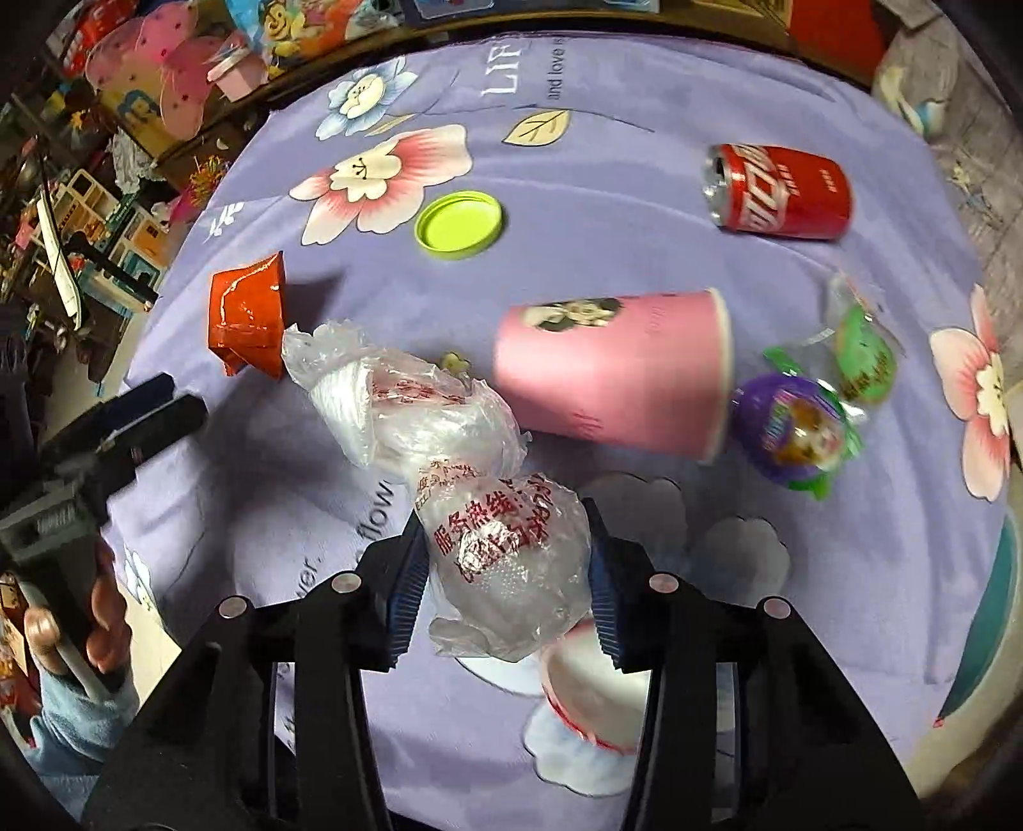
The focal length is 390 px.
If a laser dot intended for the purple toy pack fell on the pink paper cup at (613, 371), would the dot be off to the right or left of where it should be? Left
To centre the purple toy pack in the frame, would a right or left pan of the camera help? Right
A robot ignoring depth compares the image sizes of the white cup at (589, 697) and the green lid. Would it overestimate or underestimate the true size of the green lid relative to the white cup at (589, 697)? Underestimate
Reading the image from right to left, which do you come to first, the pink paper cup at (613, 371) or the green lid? The pink paper cup
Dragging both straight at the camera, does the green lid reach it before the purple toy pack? No
